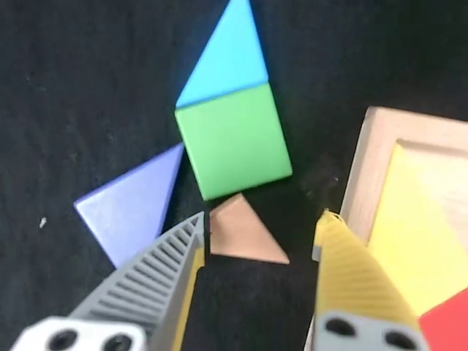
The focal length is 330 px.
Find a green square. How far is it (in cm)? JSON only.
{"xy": [235, 141], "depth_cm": 11.6}
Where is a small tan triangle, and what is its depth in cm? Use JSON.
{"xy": [242, 236], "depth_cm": 12.4}
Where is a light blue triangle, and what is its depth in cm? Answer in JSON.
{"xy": [227, 55], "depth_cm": 11.0}
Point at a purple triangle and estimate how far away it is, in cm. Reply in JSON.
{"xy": [132, 206], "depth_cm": 12.1}
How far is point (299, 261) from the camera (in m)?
0.14
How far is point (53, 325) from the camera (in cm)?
7.2
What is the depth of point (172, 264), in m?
0.10
